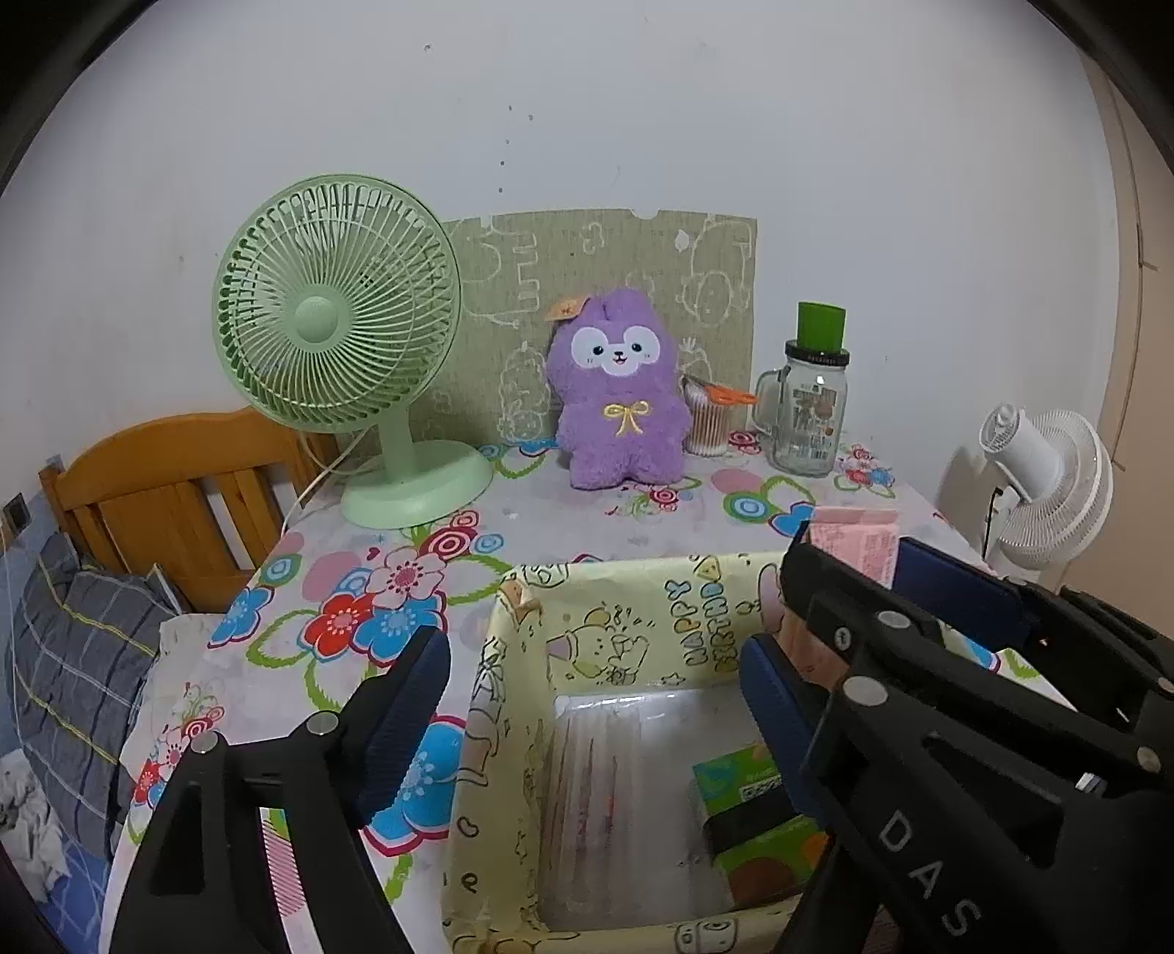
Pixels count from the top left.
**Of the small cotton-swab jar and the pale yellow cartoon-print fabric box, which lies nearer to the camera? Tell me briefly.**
Closer: the pale yellow cartoon-print fabric box

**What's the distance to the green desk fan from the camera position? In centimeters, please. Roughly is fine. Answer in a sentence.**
It's about 28 cm away.

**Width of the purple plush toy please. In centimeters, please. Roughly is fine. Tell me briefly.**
12 cm wide.

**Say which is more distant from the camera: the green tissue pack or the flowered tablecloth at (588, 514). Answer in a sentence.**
The flowered tablecloth, it's more distant.

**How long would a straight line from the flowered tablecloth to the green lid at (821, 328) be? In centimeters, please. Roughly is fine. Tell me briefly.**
Best guess: 30 cm.

